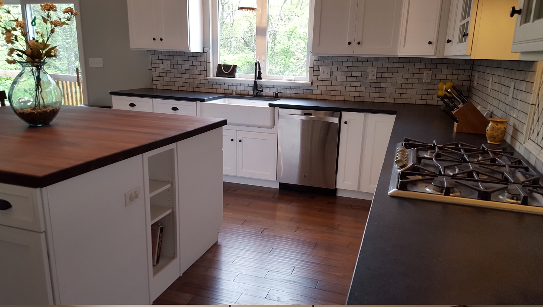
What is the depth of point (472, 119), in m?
2.39
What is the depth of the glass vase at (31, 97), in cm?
203.1
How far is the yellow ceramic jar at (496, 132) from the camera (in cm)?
207.8
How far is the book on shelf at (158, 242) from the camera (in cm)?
212.1
